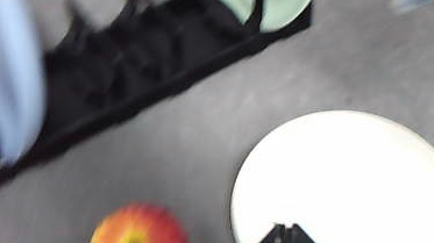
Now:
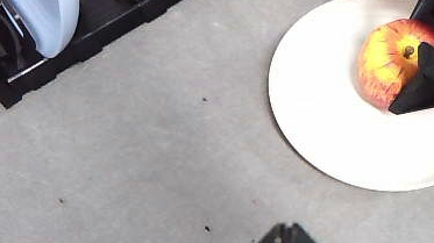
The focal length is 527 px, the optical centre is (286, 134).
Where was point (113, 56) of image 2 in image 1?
[76, 158]
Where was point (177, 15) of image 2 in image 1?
[146, 121]
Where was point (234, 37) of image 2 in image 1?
[202, 147]
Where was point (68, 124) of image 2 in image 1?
[19, 231]
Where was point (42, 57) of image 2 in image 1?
[1, 159]
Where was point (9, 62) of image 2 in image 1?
out of view
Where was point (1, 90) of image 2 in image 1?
out of view
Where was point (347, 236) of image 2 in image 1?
out of view
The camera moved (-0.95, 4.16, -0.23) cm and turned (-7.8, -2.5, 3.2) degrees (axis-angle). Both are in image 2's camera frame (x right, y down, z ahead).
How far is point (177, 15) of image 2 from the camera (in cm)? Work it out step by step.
Match in image 1: (146, 121)
Lens distortion: small
Corrected for the turn = (146, 121) rotated by (7.8, 2.5, -3.2) degrees = (166, 56)
Shift in y = 56 - 15 = 41 px
Pixels from centre = 56 - 134 = -78 px
Depth = (focal length * move down - pixels from centre * move ahead) / shift = (527 * 4.16 - (-78) * (-0.23)) / 41 = (2192.32 - 17.94) / 41 = 2174.38 / 41 = 53.0 cm
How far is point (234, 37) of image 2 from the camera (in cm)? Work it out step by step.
Match in image 1: (202, 147)
Lens distortion: small
Corrected for the turn = (202, 147) rotated by (7.8, 2.5, -3.2) degrees = (224, 79)
Shift in y = 79 - 37 = 42 px
Pixels from centre = 79 - 134 = -55 px
Depth = (focal length * move down - pixels from centre * move ahead) / shift = (527 * 4.16 - (-55) * (-0.23)) / 42 = (2192.32 - 12.65) / 42 = 2179.67 / 42 = 51.9 cm
